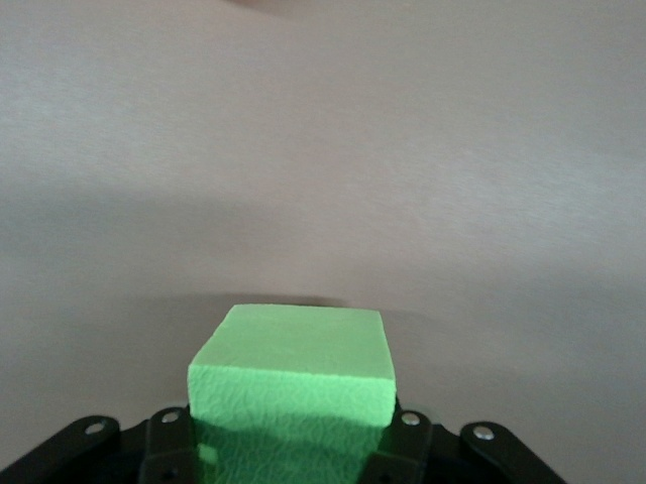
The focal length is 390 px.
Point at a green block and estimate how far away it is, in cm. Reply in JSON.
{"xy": [293, 382], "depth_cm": 11.0}
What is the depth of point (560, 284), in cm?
19.3
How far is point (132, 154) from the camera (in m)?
0.180
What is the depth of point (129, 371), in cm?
19.0
